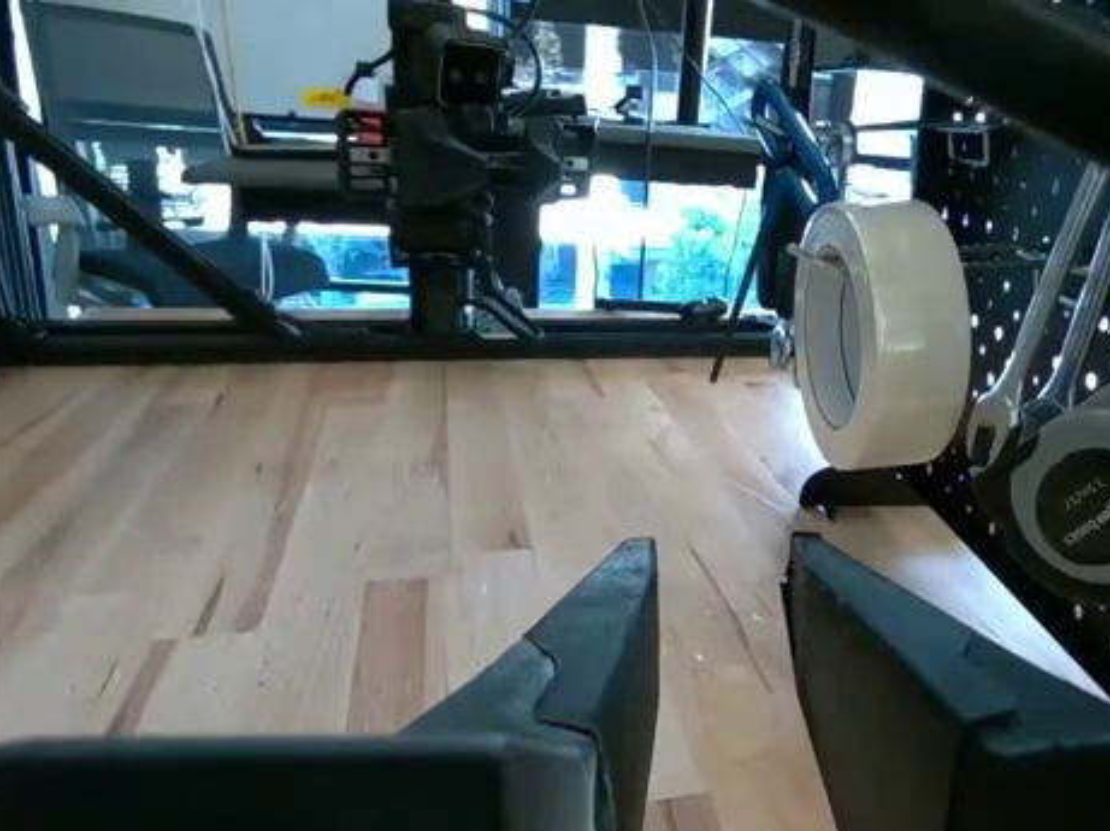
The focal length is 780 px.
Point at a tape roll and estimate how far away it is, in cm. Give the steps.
Pixel: (884, 333)
Opposite edges: (882, 203), (882, 466)
Span in the image = 466 − 203 = 263 px
True span ≈ 10.6 cm
Depth = focal length × true span / span in the image = 780 × 10.6 / 263 = 31.4 cm
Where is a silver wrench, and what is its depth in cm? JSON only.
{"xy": [995, 410], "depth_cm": 28.6}
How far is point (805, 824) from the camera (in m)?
0.281
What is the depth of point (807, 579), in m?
0.094
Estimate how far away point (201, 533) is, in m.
0.426
